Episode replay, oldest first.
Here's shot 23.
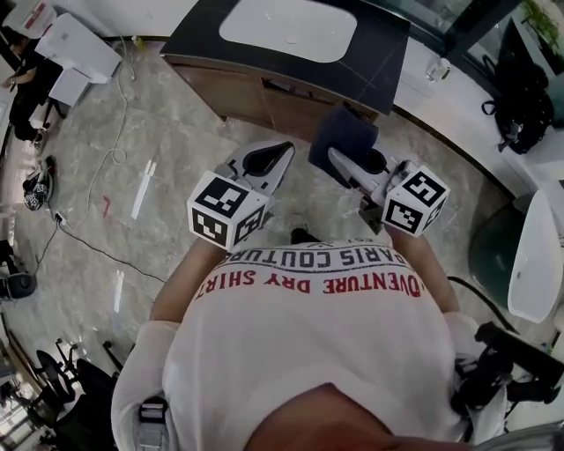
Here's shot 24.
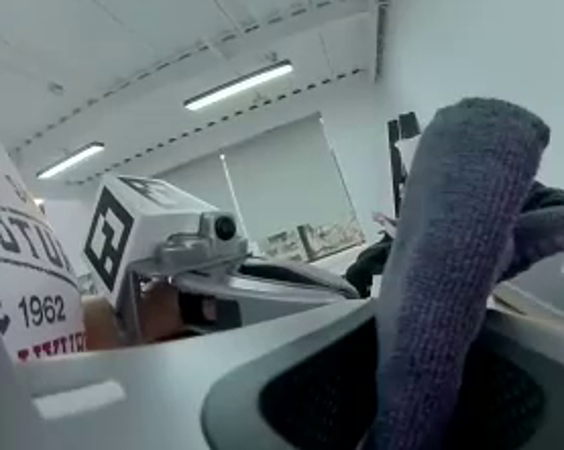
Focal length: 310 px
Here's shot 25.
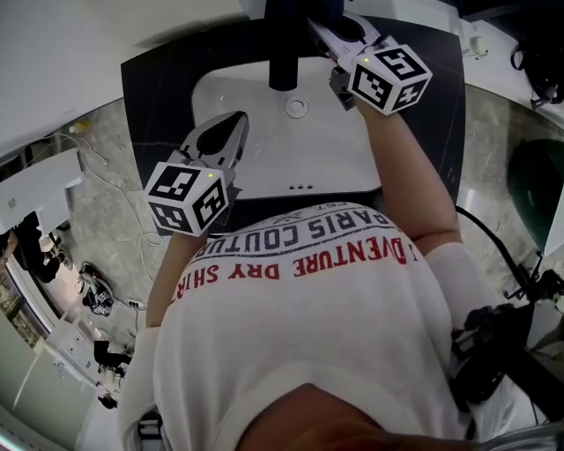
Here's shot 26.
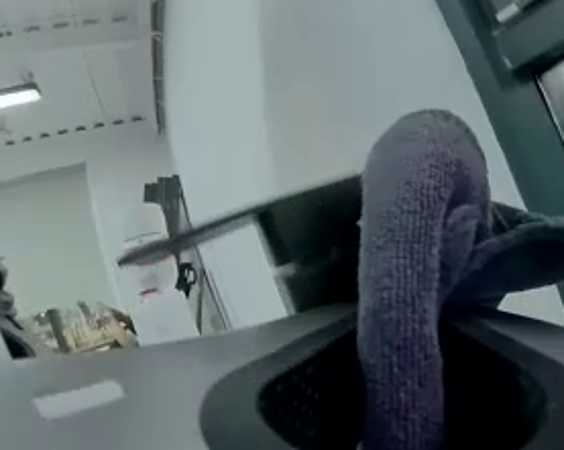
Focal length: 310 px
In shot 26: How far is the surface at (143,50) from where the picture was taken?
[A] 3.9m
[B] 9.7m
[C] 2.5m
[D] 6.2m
C

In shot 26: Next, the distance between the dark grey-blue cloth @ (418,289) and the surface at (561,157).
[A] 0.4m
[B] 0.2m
A

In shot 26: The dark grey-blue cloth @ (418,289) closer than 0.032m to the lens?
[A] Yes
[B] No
B

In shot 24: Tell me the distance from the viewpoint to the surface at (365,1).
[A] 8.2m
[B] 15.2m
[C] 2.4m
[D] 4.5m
C

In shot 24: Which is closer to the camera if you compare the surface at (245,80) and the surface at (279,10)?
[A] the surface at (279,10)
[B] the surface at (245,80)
A

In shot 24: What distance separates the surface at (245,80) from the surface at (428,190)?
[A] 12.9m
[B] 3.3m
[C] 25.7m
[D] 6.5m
B

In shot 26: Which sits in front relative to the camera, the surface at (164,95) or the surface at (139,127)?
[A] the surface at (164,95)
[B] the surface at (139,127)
A

